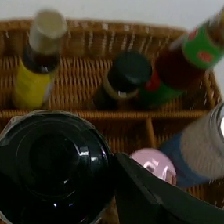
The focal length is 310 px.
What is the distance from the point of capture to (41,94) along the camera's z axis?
12.37 inches

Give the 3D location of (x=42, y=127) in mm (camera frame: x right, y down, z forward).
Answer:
(-30, 7, 130)

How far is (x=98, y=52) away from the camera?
0.424 metres

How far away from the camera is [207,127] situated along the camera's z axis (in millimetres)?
277

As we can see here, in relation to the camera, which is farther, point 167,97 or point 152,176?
point 167,97

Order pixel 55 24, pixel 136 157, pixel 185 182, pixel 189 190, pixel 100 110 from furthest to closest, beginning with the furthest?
pixel 189 190 > pixel 100 110 > pixel 185 182 > pixel 136 157 > pixel 55 24

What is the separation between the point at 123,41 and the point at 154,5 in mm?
154

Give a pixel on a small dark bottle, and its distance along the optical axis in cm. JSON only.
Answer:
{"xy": [124, 78], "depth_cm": 30.8}

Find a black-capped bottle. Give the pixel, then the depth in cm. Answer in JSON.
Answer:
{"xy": [50, 172], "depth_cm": 12.3}

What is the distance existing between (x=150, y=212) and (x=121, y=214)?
0.044m

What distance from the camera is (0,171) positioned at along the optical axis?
124mm

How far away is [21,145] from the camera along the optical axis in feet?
0.414

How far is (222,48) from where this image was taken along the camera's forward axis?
29.2 cm

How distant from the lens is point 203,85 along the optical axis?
41.6 centimetres

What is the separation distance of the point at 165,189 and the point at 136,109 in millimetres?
307

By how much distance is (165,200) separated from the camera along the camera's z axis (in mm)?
87

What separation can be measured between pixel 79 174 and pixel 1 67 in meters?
0.293

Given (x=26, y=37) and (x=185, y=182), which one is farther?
(x=26, y=37)

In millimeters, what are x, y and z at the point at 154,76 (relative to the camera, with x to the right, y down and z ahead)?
(47, -40, 359)

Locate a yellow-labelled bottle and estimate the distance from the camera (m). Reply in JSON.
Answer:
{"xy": [36, 59], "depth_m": 0.268}
